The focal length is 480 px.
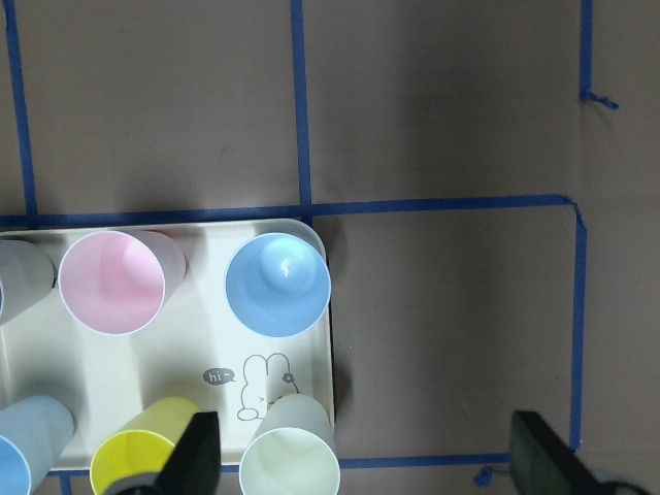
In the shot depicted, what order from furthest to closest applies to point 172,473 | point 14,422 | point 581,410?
1. point 581,410
2. point 14,422
3. point 172,473

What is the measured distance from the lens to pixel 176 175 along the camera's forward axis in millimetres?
408

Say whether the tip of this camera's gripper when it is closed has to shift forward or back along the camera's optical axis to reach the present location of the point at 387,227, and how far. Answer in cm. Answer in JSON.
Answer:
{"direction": "forward", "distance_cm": 25.7}

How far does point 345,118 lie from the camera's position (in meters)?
0.403

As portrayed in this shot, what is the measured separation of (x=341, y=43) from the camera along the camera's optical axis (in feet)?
1.291

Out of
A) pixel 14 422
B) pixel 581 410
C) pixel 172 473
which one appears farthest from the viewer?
pixel 581 410

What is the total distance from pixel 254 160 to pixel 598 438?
409 mm

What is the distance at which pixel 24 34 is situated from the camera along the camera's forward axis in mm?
389

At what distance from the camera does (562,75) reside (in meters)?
0.399

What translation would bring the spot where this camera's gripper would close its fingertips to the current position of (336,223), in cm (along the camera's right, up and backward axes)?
(-1.0, 7.9, -25.6)

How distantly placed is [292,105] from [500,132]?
0.178 m

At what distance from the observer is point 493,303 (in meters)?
0.428

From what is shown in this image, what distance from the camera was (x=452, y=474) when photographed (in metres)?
0.451

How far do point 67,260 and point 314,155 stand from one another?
0.210m

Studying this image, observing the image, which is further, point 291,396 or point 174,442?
point 291,396

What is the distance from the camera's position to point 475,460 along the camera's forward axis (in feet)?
1.472

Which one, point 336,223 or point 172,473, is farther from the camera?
point 336,223

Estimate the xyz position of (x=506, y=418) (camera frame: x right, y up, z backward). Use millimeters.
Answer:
(161, -160, -444)

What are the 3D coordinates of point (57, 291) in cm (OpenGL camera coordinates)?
(-24.4, -3.9, -41.9)

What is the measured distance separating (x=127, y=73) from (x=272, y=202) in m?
0.159

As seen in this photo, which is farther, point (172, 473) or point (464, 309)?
point (464, 309)

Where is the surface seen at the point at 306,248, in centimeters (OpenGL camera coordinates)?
(-2.3, -0.1, -40.7)

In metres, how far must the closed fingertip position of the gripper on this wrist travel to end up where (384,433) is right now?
0.310

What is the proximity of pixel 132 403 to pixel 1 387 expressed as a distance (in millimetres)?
119

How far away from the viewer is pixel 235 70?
0.396m

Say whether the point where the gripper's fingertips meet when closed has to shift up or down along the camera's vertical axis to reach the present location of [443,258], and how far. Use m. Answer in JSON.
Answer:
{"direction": "up", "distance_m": 0.048}

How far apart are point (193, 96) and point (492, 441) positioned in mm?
411
